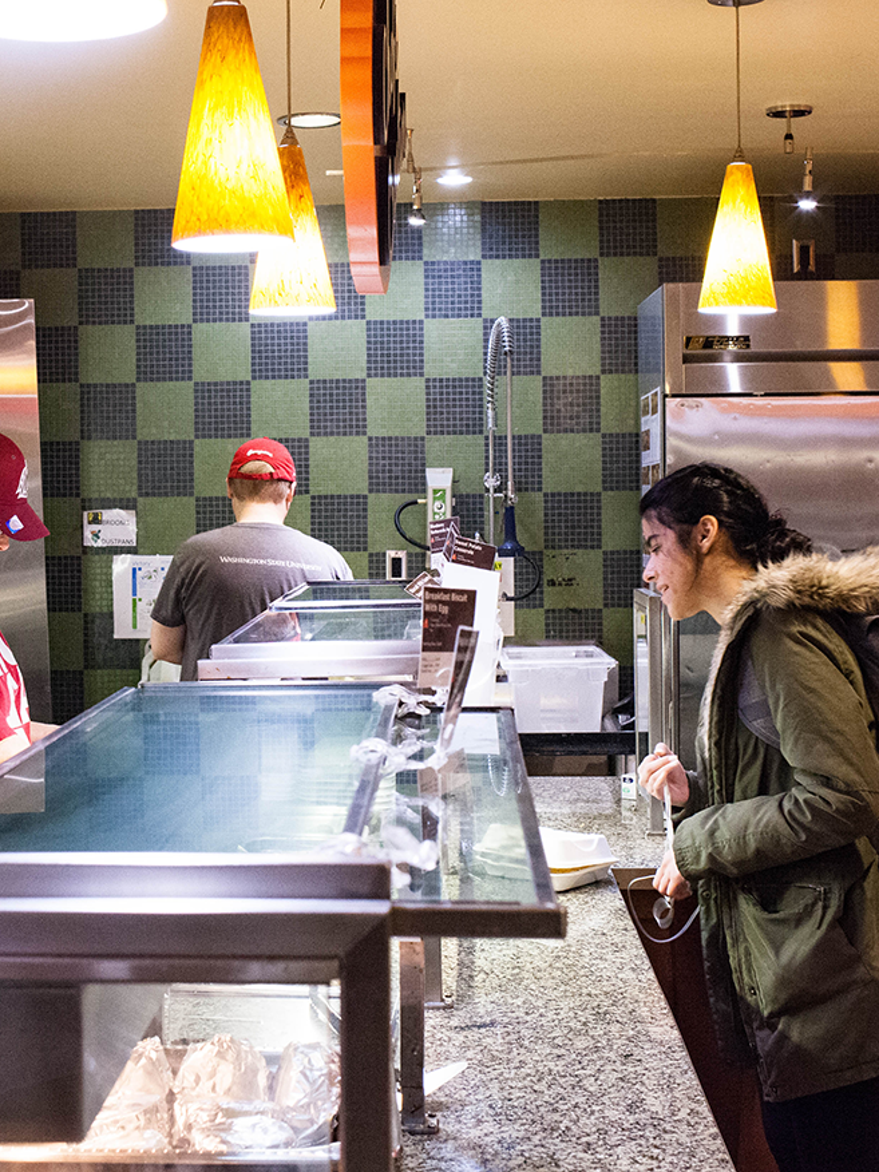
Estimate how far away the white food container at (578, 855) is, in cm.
280.3
